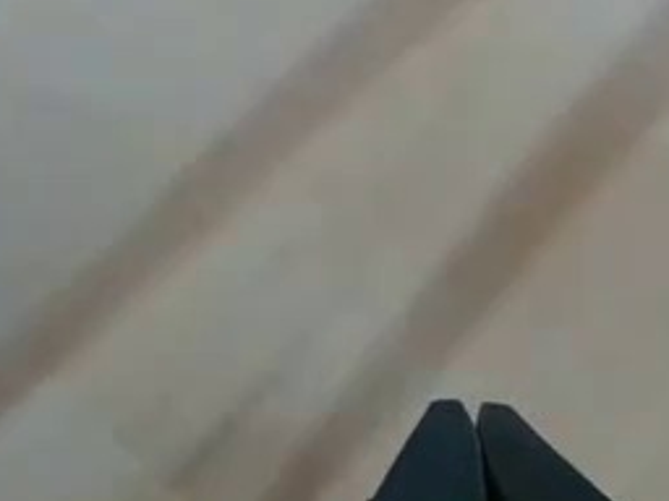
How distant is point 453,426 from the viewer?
97mm

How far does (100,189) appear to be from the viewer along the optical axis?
0.132 meters

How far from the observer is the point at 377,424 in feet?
0.458

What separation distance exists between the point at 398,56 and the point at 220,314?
5.6cm

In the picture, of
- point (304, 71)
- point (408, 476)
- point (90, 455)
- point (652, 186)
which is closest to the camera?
point (408, 476)

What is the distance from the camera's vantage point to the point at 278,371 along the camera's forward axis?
0.136m

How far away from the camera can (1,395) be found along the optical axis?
4.82 inches

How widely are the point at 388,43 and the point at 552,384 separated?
0.068 meters

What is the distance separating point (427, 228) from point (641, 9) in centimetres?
7.0

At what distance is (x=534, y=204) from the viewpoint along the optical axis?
156mm

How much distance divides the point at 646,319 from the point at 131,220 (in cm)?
9.8

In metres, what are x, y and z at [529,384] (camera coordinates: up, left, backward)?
(-0.024, -0.035, -0.150)

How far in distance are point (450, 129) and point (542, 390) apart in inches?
1.98

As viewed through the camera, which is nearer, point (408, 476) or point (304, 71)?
point (408, 476)

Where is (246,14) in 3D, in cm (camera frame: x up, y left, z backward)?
(3.9, 1.4, -14.4)

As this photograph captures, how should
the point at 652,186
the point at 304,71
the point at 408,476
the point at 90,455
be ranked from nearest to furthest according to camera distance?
the point at 408,476, the point at 90,455, the point at 304,71, the point at 652,186

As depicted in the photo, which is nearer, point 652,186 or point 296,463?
point 296,463

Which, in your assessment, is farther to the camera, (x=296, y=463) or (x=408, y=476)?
(x=296, y=463)

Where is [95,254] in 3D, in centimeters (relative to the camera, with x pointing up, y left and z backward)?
(-0.1, 3.5, -13.0)

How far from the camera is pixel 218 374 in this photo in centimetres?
13.3

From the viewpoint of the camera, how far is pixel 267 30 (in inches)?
5.69

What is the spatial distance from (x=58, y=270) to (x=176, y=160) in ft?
0.080

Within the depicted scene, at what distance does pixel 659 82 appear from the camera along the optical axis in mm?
171
